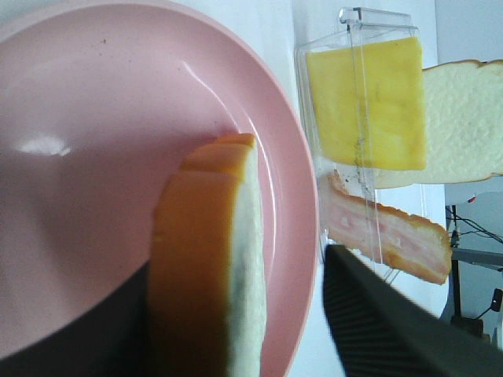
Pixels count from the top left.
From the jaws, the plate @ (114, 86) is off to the left as seen in the photo.
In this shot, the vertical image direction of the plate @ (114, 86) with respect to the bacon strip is up.
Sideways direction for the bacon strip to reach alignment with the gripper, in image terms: left.
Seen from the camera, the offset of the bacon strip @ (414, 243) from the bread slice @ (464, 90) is 66mm left, 112mm down and 63mm back.
